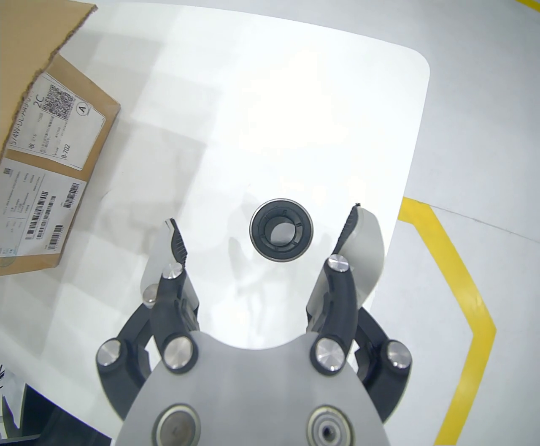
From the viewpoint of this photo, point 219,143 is twenty-five centimetres away.
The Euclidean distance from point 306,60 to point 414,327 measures one hundred one centimetres.
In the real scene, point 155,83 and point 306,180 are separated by twenty-four centimetres, point to point.
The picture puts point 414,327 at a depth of seventy-seven centimetres.
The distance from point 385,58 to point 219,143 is twenty-four centimetres.
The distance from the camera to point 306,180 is twenty-four centimetres.
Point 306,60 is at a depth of twenty-five centimetres.
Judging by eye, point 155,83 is twenty-six centimetres from the camera.
